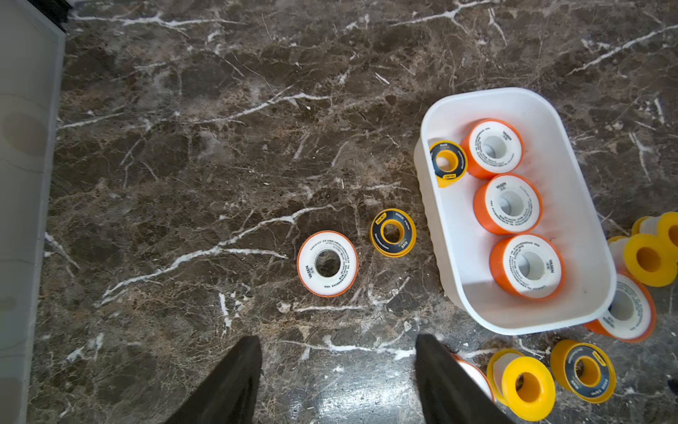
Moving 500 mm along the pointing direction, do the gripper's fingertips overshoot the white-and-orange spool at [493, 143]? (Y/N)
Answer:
Y.
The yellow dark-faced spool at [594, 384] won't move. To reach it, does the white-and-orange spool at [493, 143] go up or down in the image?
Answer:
Down.
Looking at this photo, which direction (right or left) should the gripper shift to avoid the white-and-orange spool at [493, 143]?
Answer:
Left.
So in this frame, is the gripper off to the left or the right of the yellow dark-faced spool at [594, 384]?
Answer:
Left.
